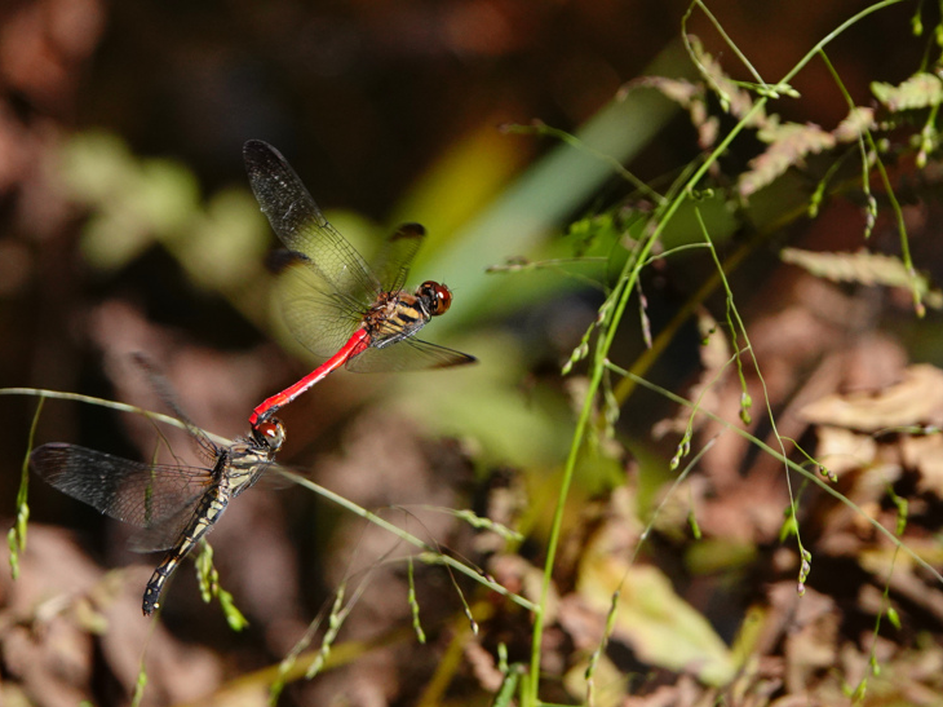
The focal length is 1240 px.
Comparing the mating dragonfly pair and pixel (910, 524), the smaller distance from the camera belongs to the mating dragonfly pair.
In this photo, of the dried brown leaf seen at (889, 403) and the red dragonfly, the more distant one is the dried brown leaf.
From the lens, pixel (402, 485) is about three hundred seventy millimetres away.
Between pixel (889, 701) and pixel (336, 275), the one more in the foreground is pixel (336, 275).
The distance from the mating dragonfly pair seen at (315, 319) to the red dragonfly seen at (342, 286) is seven millimetres.
